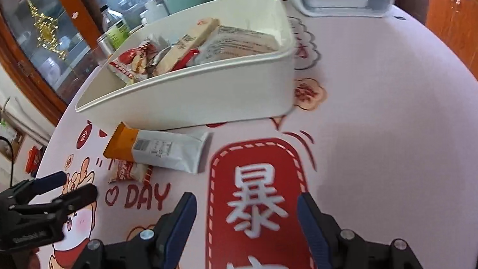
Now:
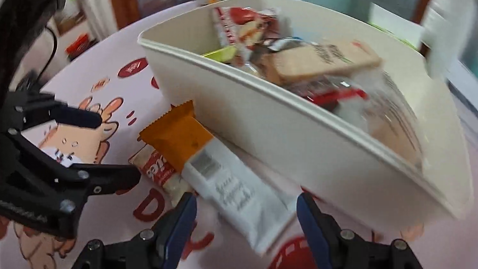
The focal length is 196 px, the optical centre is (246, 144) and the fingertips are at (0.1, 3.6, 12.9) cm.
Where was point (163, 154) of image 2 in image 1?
[123, 159]
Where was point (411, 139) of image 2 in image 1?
[252, 49]
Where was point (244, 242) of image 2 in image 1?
[186, 174]
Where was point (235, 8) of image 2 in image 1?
[121, 54]
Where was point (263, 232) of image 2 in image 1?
[191, 160]
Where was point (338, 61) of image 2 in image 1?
[189, 42]
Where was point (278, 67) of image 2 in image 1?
[160, 72]
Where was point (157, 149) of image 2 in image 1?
[118, 158]
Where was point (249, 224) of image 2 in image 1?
[178, 159]
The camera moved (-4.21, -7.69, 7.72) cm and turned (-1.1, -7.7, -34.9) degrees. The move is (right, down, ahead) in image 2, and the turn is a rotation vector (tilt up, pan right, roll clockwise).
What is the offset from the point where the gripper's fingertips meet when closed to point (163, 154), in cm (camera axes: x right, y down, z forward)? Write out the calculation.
Same point in image 1: (123, 159)
Lens distortion: too large to triangulate
Estimated depth ≈ 14.2 cm
Right of the camera ≈ -6.5 cm
Down from the camera ≈ 0.8 cm
From the fingertips = (right, down, depth) - fingertips = (-6.5, 0.8, 14.2) - (0.1, 3.6, 12.9) = (-6.6, -2.8, 1.3) cm
Between the fingers? no
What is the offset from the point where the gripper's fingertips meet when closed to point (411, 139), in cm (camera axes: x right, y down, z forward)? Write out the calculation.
Same point in image 1: (252, 49)
Lens distortion: too large to triangulate
Estimated depth ≈ 11.8 cm
Right of the camera ≈ 13.5 cm
Down from the camera ≈ -0.4 cm
From the fingertips = (right, down, depth) - fingertips = (13.5, -0.4, 11.8) - (0.1, 3.6, 12.9) = (13.4, -4.0, -1.1) cm
Between the fingers? no
